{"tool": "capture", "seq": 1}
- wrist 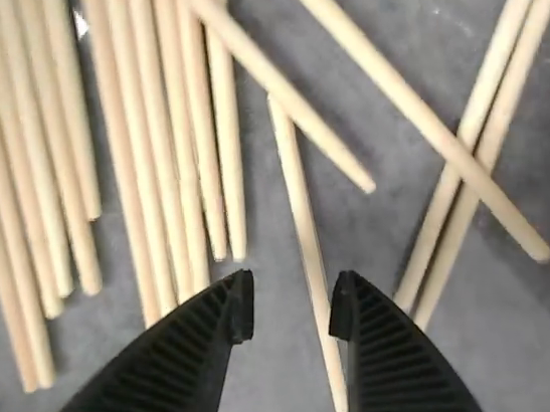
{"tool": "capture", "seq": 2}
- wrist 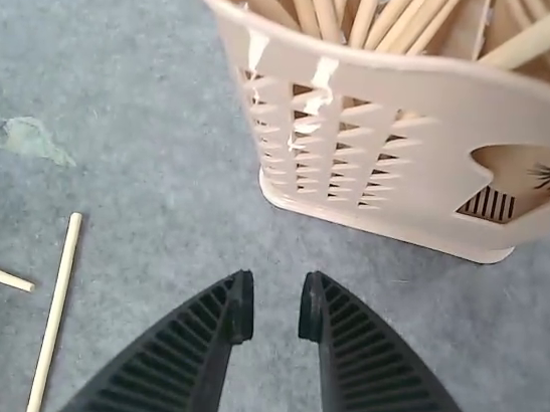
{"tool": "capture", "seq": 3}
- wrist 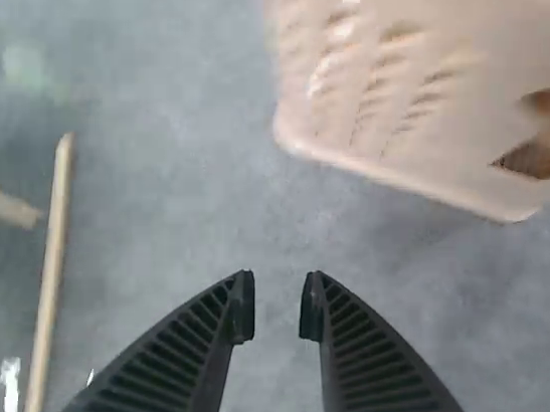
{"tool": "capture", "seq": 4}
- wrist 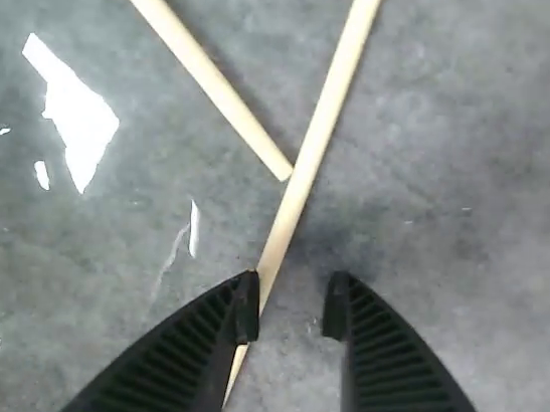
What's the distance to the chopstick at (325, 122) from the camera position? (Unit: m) Roughly 0.107 metres.
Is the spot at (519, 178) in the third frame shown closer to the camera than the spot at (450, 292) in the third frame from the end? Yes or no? Yes.
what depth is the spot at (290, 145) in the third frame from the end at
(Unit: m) Roughly 0.174 metres.
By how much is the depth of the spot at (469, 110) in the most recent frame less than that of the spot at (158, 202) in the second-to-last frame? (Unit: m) 0.134 metres.
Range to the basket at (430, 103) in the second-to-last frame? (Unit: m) Roughly 0.142 metres.
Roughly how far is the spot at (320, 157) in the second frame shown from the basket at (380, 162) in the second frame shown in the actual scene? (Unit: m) Roughly 0.025 metres.
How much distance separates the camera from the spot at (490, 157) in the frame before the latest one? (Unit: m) Roughly 0.166 metres.
